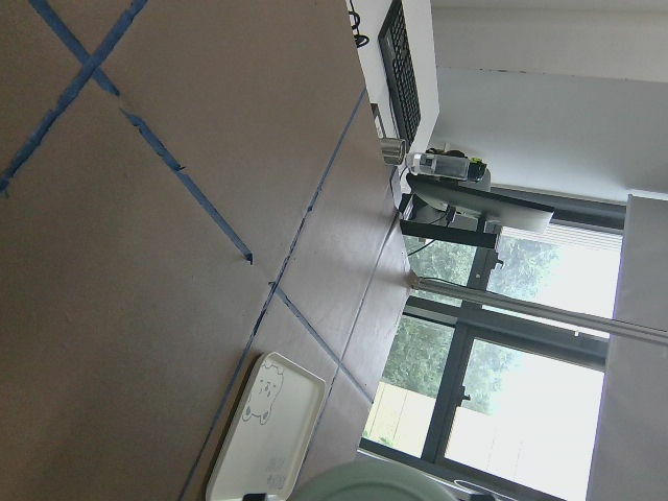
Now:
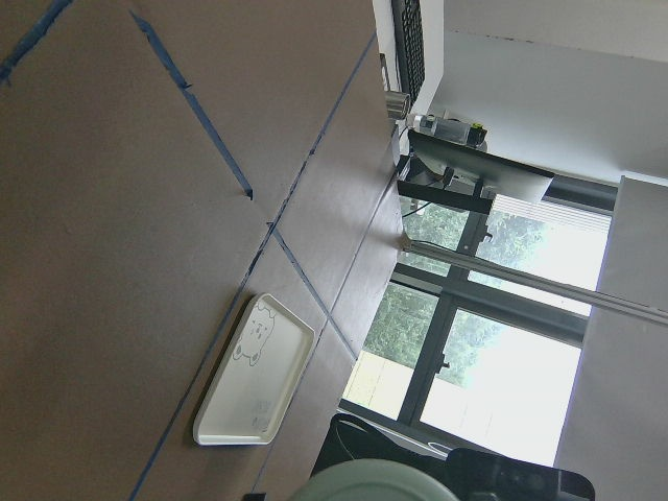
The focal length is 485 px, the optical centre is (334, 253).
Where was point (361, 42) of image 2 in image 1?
[352, 99]
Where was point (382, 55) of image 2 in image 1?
[374, 106]
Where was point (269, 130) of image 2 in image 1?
[265, 196]
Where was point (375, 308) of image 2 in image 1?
[387, 348]
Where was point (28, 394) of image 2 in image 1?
[37, 483]
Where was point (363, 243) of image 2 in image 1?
[370, 287]
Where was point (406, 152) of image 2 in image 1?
[408, 191]
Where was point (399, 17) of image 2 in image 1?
[390, 65]
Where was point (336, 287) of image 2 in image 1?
[345, 334]
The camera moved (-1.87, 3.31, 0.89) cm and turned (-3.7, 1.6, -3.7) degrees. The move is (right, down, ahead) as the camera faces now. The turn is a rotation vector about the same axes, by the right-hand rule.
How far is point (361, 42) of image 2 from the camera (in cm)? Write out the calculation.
Match in image 1: (352, 99)
Lens distortion: small
Without the rotation = (352, 99) rotated by (3.7, -1.6, 3.7) degrees = (350, 65)
Parallax in y = 65 − 42 = 23 px
Pixels from centre = 65 − 253 = -188 px
Depth = (focal length × move down − pixels from centre × move ahead) / parallax = (485 × 3.31 − (-188) × 0.89) / 23 = (1605.35 − (-167.32)) / 23 = 1772.67 / 23 = 77.1 cm
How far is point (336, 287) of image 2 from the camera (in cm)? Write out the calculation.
Match in image 1: (345, 334)
Lens distortion: small
Without the rotation = (345, 334) rotated by (3.7, -1.6, 3.7) degrees = (327, 302)
Parallax in y = 302 − 287 = 15 px
Pixels from centre = 302 − 253 = 49 px
Depth = (focal length × move down − pixels from centre × move ahead) / parallax = (485 × 3.31 − 49 × 0.89) / 15 = (1605.35 − 43.61) / 15 = 1561.74 / 15 = 104.1 cm
